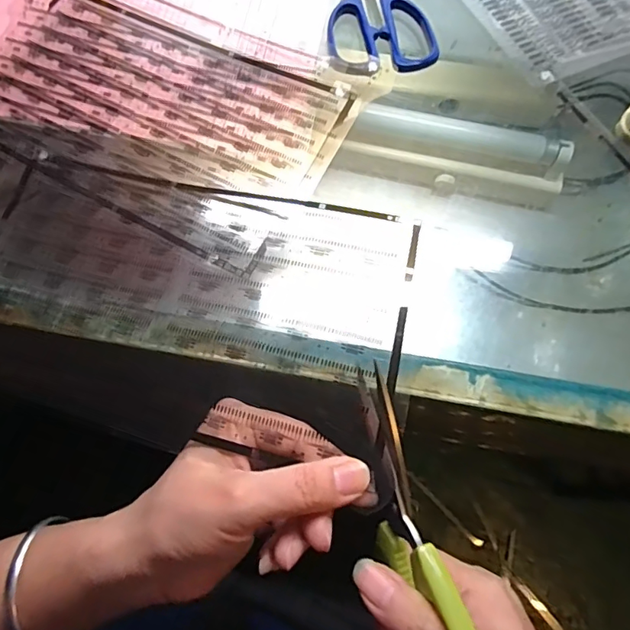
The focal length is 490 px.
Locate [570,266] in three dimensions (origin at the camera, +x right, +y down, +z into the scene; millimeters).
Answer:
(246, -50, 501)

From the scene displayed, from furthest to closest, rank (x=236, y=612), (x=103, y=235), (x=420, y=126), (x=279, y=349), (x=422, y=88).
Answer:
1. (x=422, y=88)
2. (x=420, y=126)
3. (x=236, y=612)
4. (x=103, y=235)
5. (x=279, y=349)

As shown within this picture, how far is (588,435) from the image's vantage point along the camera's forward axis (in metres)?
1.025

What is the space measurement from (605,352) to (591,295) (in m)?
0.054

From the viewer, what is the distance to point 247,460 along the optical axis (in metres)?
0.243

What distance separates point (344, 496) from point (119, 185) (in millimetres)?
231

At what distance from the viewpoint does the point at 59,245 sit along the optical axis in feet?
0.956

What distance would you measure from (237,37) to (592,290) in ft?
1.296

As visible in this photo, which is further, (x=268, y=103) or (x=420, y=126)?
(x=420, y=126)

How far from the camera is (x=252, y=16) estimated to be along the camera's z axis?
35.5 cm

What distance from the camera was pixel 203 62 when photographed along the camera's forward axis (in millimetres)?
340

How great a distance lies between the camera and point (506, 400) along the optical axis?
29.0cm

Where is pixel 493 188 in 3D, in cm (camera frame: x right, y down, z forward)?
(17.9, -13.1, 50.7)

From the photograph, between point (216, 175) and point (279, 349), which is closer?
point (279, 349)

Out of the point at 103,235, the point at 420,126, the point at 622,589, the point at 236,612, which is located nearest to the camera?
the point at 103,235

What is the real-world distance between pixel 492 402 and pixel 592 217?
1.096ft

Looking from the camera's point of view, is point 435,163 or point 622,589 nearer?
point 435,163

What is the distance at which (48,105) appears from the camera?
32.2 centimetres

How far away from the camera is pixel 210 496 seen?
0.710ft

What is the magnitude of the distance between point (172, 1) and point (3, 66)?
14.0cm

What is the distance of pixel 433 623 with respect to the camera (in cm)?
21.8

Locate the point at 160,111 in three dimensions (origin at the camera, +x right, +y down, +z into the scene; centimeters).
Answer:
(-11.0, -14.4, 32.7)

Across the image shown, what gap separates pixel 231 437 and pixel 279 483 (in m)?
0.036
